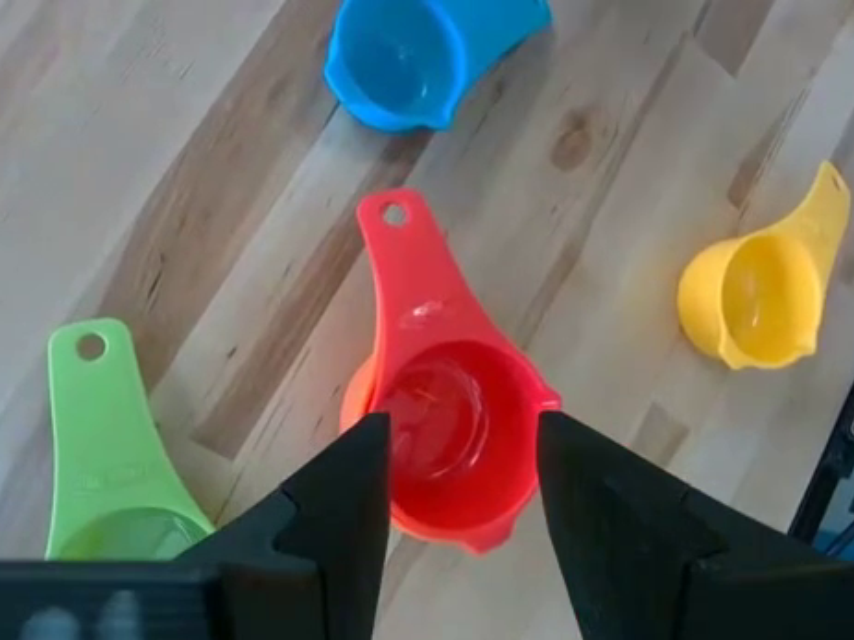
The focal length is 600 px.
Input: To get the green cup at pixel [109, 443] straight ahead of the gripper, up or down in its camera view?
(a) up
(b) down
Output: (b)
Input: Is the gripper's aim off the red cup at pixel [441, 415] by no more than 4 cm?
(a) Yes
(b) No
Output: (b)
Input: My fingers vs the green cup at pixel [109, 443]: how far apart, left to right?
(a) 12.4 cm left
(b) 12.4 cm right
Output: (a)
Input: Is the yellow cup at pixel [760, 294] within a radius of 60 cm around the gripper fingertips?
(a) No
(b) Yes
Output: (b)
